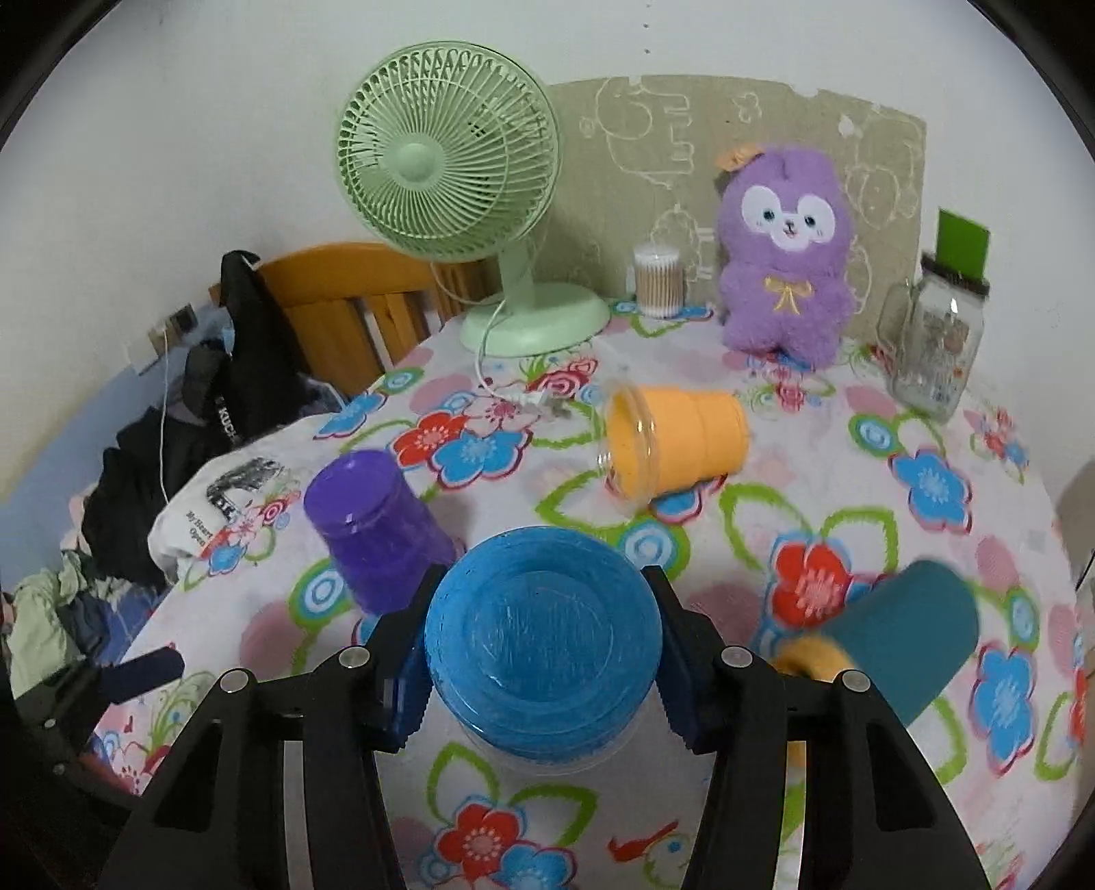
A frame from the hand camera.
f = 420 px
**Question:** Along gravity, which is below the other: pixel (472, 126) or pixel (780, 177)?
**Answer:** Pixel (780, 177) is lower.

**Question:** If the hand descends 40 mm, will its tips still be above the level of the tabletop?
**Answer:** Yes

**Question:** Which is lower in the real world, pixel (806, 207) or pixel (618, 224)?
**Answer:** It's pixel (618, 224).

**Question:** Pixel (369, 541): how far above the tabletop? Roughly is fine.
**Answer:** It's 63 mm up.

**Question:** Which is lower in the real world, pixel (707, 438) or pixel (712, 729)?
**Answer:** It's pixel (707, 438).

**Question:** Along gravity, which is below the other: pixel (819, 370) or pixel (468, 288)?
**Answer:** Pixel (819, 370) is lower.

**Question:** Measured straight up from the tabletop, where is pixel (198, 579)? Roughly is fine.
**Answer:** Its height is 0 mm.

